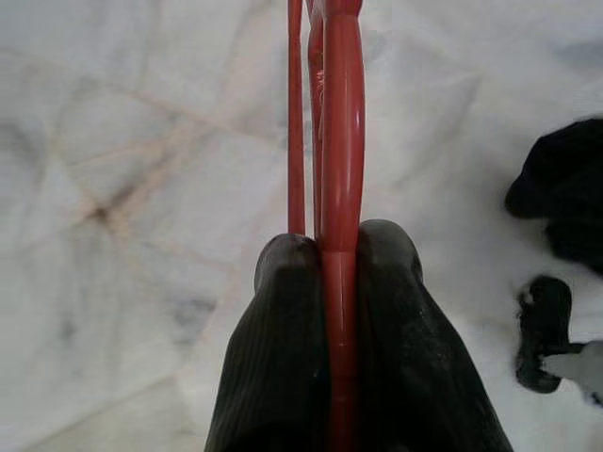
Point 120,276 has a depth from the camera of 65 centimeters.
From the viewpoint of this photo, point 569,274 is 64 centimeters away.
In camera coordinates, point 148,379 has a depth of 65 centimeters.
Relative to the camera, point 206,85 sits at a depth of 65 centimeters.
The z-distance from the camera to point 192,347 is 65 centimeters.
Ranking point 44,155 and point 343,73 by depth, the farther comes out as point 44,155.
